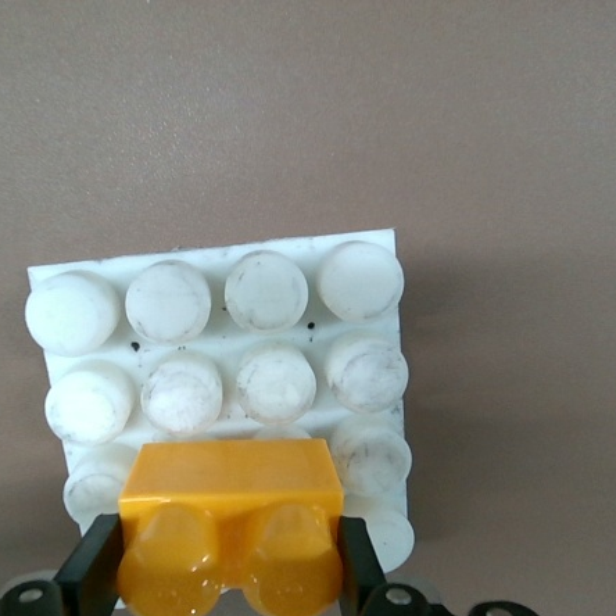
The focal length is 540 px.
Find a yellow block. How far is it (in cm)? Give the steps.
Pixel: (218, 514)
Endpoints: (124, 532), (335, 532)
Size in pixels = 335 - 124 = 211 px
Real size ~ 5.8 cm
Distance from the camera = focal length * real size / size in pixels = 540 * 5.8 / 211 = 14.8 cm
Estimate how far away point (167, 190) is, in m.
0.187
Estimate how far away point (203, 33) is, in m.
0.176
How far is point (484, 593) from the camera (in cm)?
23.2
